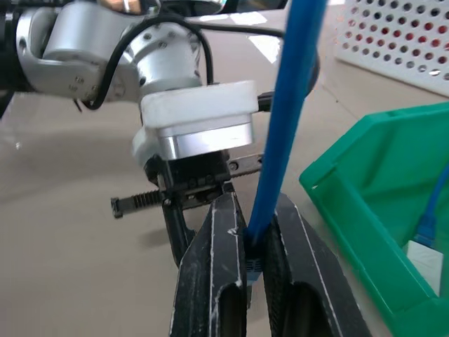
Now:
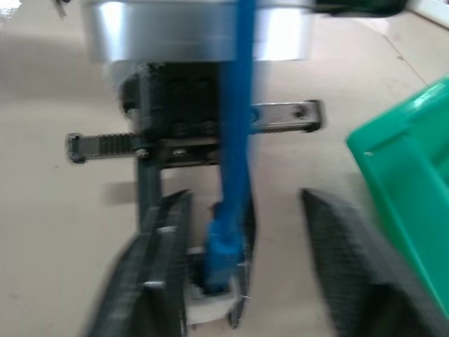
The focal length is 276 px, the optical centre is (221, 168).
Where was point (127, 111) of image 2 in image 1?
[151, 183]
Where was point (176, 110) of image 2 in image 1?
[184, 178]
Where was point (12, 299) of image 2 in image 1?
[90, 320]
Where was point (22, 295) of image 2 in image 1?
[95, 317]
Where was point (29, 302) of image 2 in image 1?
[102, 320]
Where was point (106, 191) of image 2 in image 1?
[138, 238]
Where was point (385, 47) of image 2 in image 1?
[325, 94]
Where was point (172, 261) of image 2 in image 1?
on the gripper
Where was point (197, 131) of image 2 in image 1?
[198, 189]
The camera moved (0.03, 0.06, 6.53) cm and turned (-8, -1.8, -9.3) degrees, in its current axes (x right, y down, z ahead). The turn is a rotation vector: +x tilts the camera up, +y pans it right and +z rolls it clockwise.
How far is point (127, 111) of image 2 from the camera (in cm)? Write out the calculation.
Same point in image 1: (151, 183)
Lens distortion: small
Corrected for the turn = (151, 183) rotated by (8, 1.8, 9.3) degrees = (161, 134)
Parallax in x = 161 - 127 = 34 px
Pixels from centre = 161 - 221 = -60 px
Depth = (focal length · move right - pixels from centre · move ahead) / parallax = (276 · 0.03 - (-60) · 6.53) / 34 = (8.28 - (-391.8)) / 34 = 400.08 / 34 = 11.8 cm
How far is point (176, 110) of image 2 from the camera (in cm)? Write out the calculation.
Same point in image 1: (184, 178)
Lens distortion: small
Corrected for the turn = (184, 178) rotated by (8, 1.8, 9.3) degrees = (195, 134)
Parallax in y = 134 - 110 = 24 px
Pixels from centre = 134 - 168 = -34 px
Depth = (focal length · move down - pixels from centre · move ahead) / parallax = (276 · 0.06 - (-34) · 6.53) / 24 = (16.56 - (-222.02)) / 24 = 238.58 / 24 = 9.9 cm
